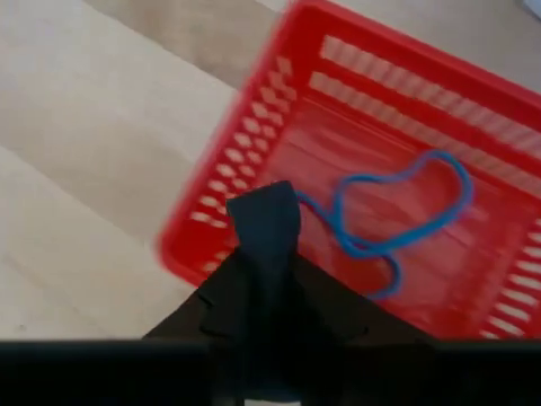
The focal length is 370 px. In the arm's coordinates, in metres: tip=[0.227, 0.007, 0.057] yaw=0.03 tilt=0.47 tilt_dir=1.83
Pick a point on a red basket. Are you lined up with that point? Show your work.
Red basket: at (211, 226)
Spot straight below the gripper: (271, 254)
Gap right in the picture ≈ -0.025 m
Gap up in the picture ≈ 0.012 m
Picture right, in the arm's axes = (cos(yaw), sin(yaw)) = (cos(0.03), sin(0.03)) = (1.000, 0.030)
Picture up, in the arm's axes = (-sin(yaw), cos(yaw)) = (-0.030, 1.000)
Move = gap right × picture right + gap up × picture up = -0.025 × (1.000, 0.030) + 0.012 × (-0.030, 1.000) = (-0.025, 0.011) m
Target = tip + move = (0.227, 0.007) + (-0.025, 0.011) = (0.202, 0.018) m
Length of the move = √((-0.025)² + 0.011²) = 0.027 m
Lined up (within 0.02 m)? 0.027 ≥ 0.02, so no
